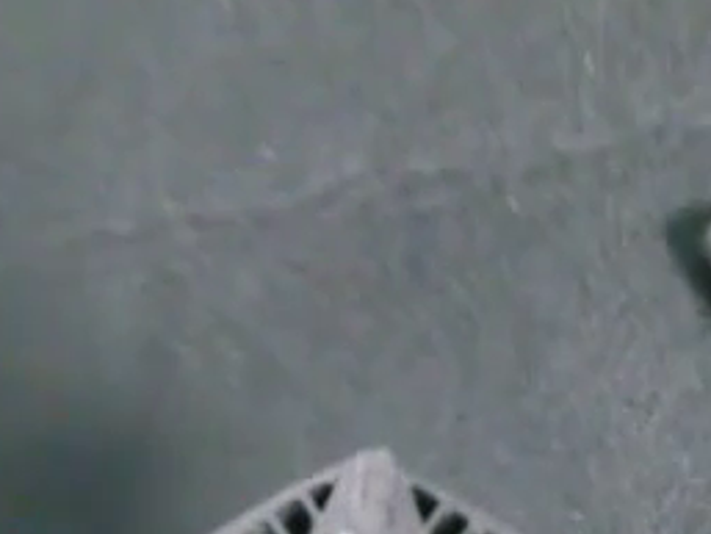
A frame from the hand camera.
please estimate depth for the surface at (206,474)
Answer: Around 25.0 centimetres.
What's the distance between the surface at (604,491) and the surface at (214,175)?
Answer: 10.4 centimetres
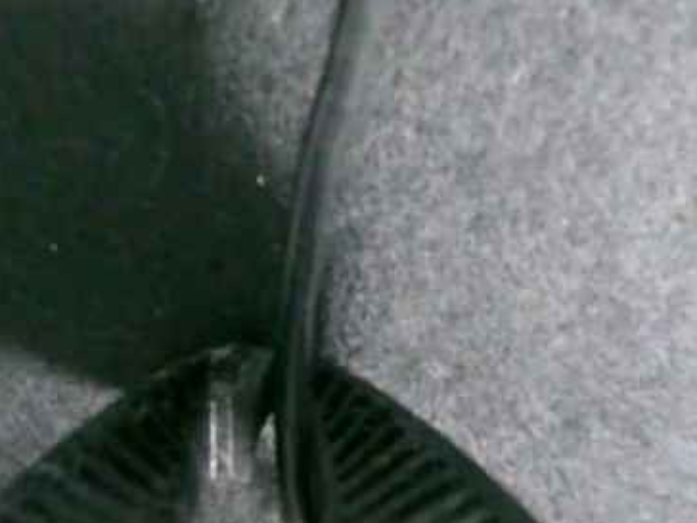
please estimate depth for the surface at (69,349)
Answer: Around 13.9 centimetres.
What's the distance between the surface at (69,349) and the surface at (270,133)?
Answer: 5.0 centimetres
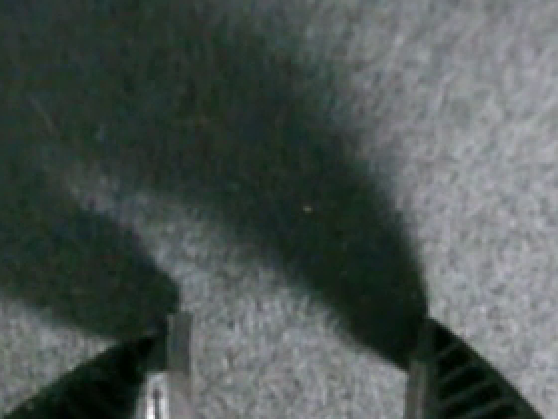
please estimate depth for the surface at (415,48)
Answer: Around 10.8 centimetres.
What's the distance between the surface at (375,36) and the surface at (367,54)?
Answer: 0.2 centimetres
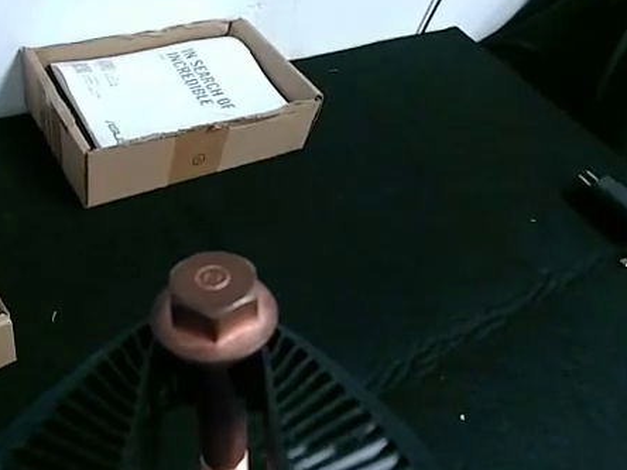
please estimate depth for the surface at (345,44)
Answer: Around 56.7 centimetres.
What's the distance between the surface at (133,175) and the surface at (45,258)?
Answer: 7.0 centimetres
